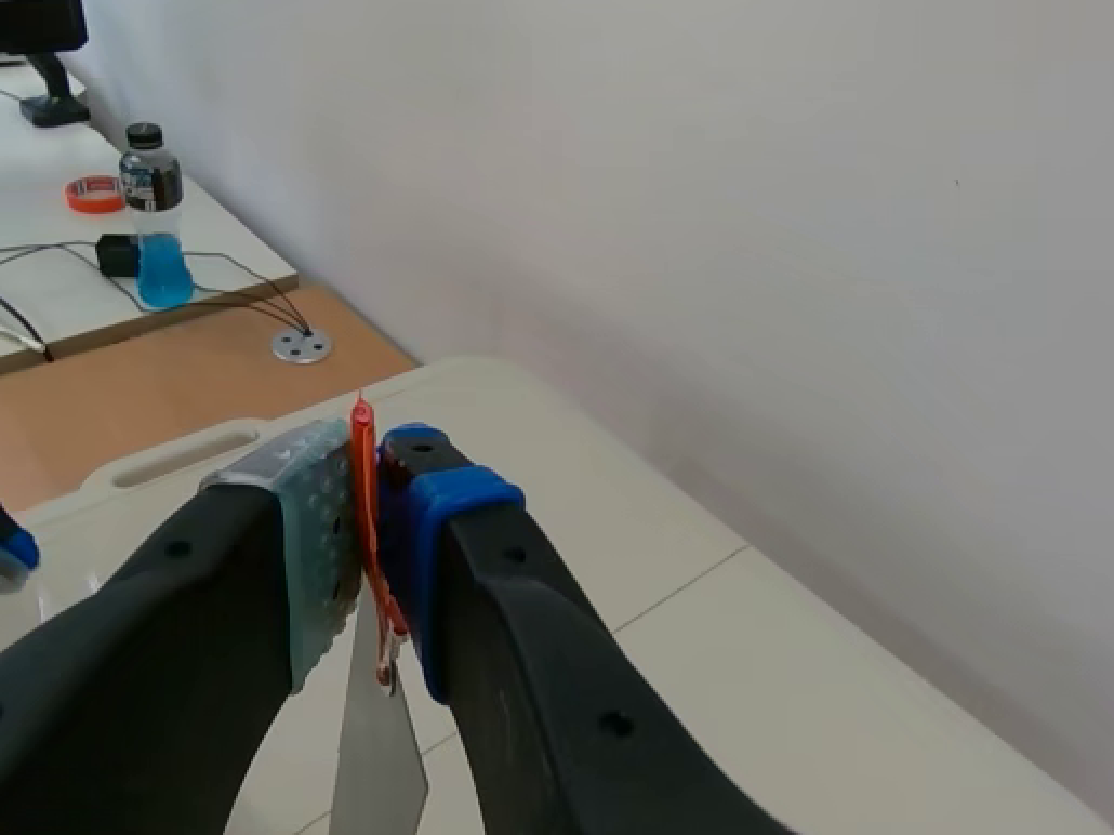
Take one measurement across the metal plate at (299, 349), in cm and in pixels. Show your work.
Actual size ≈ 7.3 cm
Opposite edges: (273, 344), (331, 348)
Apparent size = √((331 − 273)² + (348 − 344)²) = 58 px
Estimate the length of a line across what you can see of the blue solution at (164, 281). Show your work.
Actual size ≈ 9.3 cm
Opposite edges: (164, 234), (164, 308)
Apparent size = 308 − 234 = 74 px
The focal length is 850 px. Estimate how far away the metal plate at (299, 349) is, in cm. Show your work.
Distance = focal length × actual size ÷ apparent size = 850 × 7.3 ÷ 58 = 107.0 cm
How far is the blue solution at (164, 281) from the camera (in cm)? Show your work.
Distance = focal length × actual size ÷ apparent size = 850 × 9.3 ÷ 74 = 106.8 cm
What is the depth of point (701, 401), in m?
0.728
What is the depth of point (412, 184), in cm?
94.0
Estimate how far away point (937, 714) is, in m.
0.473
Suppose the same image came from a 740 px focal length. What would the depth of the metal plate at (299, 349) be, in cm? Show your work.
Distance = focal length × actual size ÷ apparent size = 740 × 7.3 ÷ 58 = 93.1 cm
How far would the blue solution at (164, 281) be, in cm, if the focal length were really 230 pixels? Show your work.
Distance = focal length × actual size ÷ apparent size = 230 × 9.3 ÷ 74 = 28.9 cm
